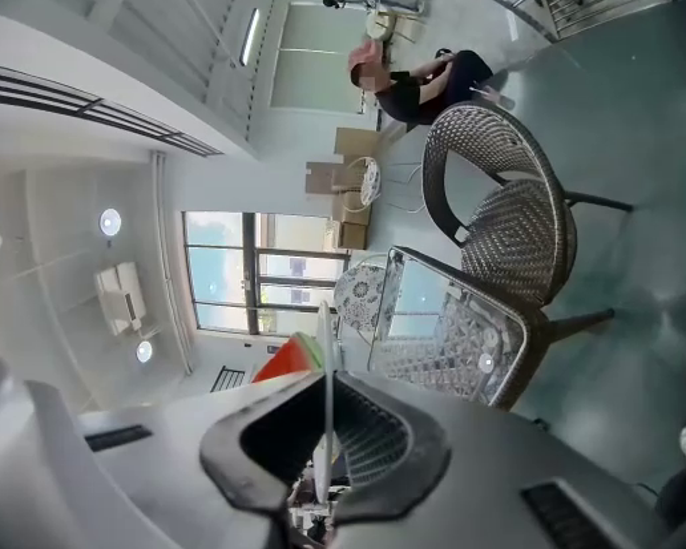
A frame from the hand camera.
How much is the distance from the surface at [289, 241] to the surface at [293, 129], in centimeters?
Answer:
My estimate is 243.7 cm.
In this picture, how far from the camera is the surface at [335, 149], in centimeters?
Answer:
It's about 346.1 cm away.
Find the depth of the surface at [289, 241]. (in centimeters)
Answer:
Around 452.3 cm.
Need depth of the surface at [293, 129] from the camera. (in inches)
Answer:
It's 137.3 in away.
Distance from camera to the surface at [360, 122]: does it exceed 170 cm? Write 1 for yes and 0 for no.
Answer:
1
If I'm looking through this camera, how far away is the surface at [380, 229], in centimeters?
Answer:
I'd say 280.7 cm.
